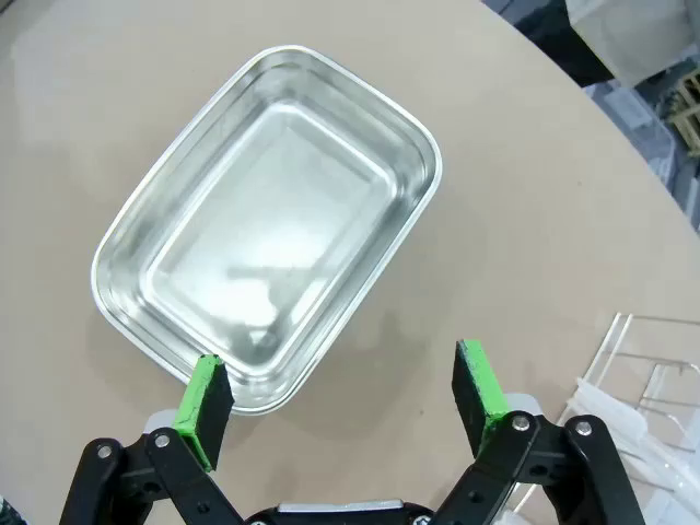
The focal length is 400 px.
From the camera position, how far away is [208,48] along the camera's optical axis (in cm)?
26.0

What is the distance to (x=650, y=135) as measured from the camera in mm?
1384

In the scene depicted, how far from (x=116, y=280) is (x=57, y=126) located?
0.145 m

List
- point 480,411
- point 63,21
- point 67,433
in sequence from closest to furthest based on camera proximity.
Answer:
point 480,411 → point 67,433 → point 63,21

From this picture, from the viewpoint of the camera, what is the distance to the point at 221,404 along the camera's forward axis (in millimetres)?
119

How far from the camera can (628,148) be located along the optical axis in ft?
1.049

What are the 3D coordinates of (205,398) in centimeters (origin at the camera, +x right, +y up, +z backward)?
(-4.4, -3.8, -10.7)

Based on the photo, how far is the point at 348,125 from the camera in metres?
0.259

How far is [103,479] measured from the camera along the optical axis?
7.1 cm

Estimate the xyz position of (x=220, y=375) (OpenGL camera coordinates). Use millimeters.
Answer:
(-45, -35, -124)

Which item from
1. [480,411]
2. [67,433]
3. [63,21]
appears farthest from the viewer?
[63,21]

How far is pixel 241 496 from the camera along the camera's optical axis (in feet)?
0.724

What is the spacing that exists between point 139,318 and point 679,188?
2067mm

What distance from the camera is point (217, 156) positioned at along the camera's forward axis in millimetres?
250

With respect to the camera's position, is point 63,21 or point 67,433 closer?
point 67,433

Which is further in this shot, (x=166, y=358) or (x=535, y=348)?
(x=535, y=348)

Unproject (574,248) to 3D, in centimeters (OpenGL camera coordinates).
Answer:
(17.8, 1.7, -28.8)

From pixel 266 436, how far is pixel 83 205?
201 millimetres

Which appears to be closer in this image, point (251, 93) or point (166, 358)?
point (166, 358)

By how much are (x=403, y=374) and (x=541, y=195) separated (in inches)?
6.96

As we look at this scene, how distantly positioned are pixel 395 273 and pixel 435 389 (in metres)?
0.082

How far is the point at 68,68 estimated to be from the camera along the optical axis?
24.1 cm

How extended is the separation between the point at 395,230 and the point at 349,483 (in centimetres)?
16.8
